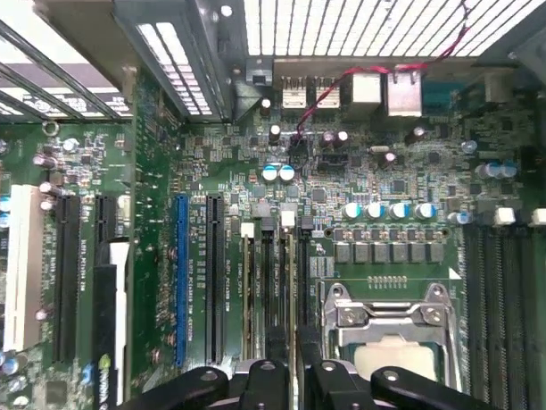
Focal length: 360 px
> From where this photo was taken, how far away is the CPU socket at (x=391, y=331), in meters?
0.189
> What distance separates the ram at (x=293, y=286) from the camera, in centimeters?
19.4
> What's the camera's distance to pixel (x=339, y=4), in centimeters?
13.1
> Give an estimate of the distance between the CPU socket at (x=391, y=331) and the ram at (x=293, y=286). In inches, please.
2.3
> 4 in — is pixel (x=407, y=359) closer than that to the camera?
No.
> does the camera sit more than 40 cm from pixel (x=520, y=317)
No.
